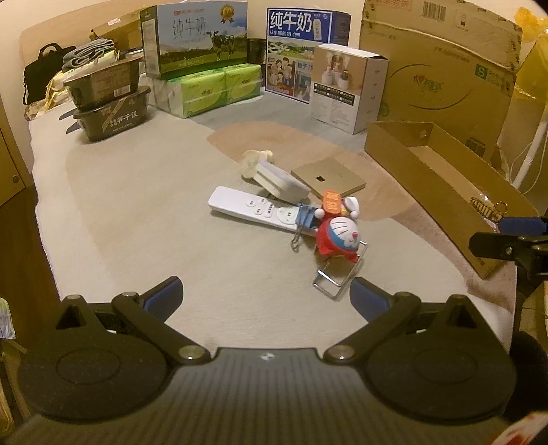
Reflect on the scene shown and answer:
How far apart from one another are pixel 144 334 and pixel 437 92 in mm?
650

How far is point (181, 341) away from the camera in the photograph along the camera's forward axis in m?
0.064

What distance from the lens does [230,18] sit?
0.529 m

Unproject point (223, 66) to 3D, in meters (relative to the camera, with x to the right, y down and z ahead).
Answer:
(-0.120, -0.417, 0.613)

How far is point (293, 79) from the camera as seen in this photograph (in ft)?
2.127

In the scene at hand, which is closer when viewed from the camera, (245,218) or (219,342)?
(219,342)

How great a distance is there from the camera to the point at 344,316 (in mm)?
233

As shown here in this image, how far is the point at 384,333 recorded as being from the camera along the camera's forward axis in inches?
2.60

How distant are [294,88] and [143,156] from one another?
0.459 meters

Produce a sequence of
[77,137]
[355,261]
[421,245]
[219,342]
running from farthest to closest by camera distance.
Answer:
[77,137] > [421,245] > [355,261] > [219,342]

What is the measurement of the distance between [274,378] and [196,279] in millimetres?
223

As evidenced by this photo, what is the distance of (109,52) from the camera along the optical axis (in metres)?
0.827

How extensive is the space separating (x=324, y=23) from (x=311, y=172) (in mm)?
422

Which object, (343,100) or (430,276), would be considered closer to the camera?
(430,276)

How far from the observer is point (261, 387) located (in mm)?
48

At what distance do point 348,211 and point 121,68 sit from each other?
21.93 inches

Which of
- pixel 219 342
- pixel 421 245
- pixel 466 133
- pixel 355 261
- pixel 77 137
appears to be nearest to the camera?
pixel 219 342

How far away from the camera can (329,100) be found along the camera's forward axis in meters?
0.524

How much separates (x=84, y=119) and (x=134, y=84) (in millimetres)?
149

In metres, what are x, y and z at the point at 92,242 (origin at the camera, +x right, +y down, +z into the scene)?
(-0.235, 0.035, 0.284)

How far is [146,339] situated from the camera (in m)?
0.065

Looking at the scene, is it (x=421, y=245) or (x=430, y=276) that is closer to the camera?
(x=430, y=276)

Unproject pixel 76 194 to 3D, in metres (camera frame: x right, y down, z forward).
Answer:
(-0.333, -0.039, 0.354)
